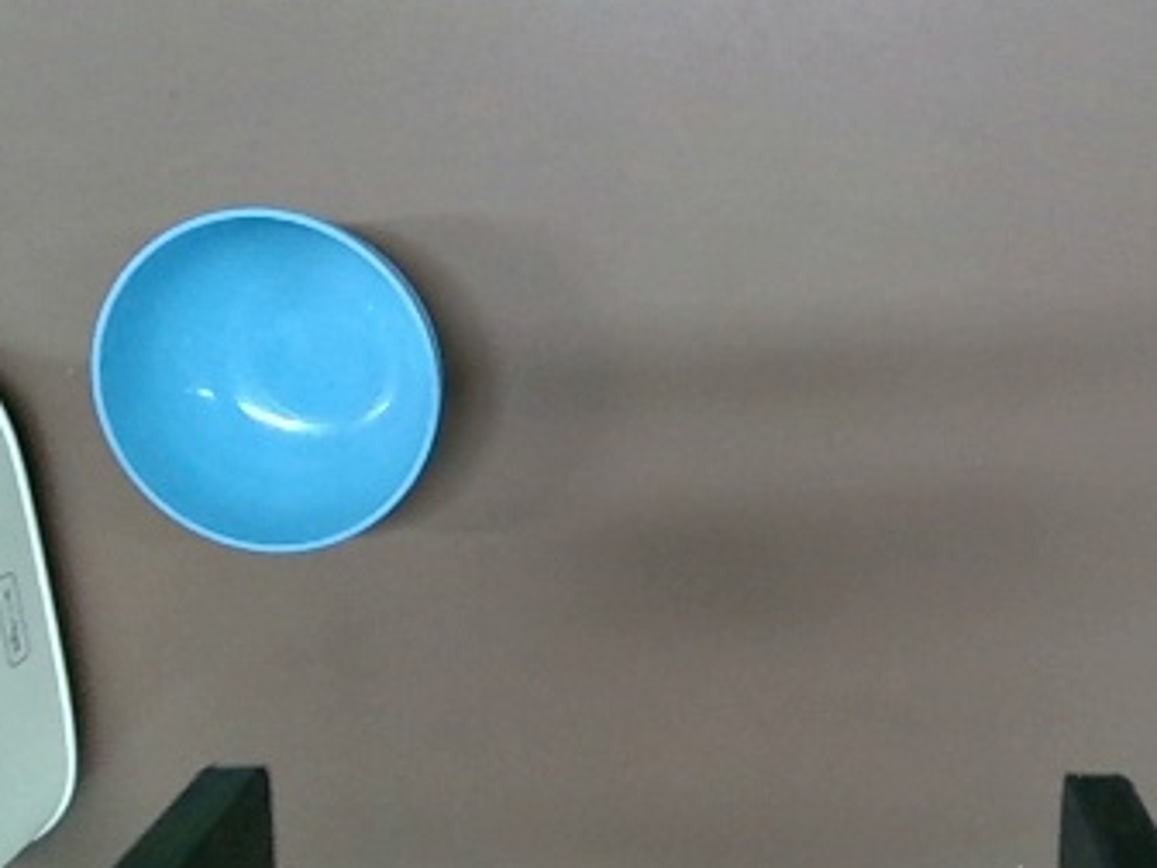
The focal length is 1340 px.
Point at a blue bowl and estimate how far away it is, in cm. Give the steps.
Position in the image: (270, 359)
Edges: (94, 380), (439, 380)
Size in the image = 439 - 94 = 345 px
Physical size ≈ 12.9 cm
Distance from the camera = focal length · physical size / size in the image = 1340 · 12.9 / 345 = 50.1 cm
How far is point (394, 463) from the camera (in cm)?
53.3
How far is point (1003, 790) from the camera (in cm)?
58.2
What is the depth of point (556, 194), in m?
0.544
